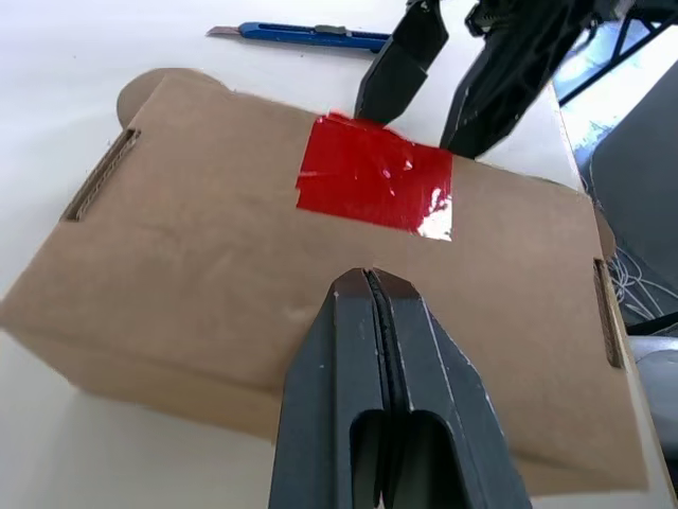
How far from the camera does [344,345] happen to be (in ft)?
0.21

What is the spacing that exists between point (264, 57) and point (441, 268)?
0.629 ft

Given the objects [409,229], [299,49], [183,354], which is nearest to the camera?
[183,354]

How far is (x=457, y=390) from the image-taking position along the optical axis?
0.198ft

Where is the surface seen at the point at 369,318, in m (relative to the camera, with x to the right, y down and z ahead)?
(0.005, 0.011, 0.072)

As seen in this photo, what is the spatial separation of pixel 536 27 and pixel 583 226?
69 millimetres

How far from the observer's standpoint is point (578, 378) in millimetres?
100

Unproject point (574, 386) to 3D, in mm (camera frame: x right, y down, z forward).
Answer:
(57, 31, 99)

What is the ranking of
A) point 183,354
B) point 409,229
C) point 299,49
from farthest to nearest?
1. point 299,49
2. point 409,229
3. point 183,354

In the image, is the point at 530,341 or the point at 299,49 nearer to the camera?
the point at 530,341

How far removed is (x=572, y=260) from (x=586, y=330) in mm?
23

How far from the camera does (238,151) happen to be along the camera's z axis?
0.393 feet

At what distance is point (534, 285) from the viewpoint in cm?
11.4

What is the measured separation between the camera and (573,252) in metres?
0.12

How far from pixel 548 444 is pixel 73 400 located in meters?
0.14

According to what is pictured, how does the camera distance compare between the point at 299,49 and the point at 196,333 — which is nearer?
the point at 196,333

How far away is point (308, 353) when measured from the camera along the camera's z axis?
0.07 m

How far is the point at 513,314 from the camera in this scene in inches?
4.21

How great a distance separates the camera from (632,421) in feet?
0.32

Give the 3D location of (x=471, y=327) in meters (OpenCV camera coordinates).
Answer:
(0.033, 0.018, 0.103)

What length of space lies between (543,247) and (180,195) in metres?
0.10

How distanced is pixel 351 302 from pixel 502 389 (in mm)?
46
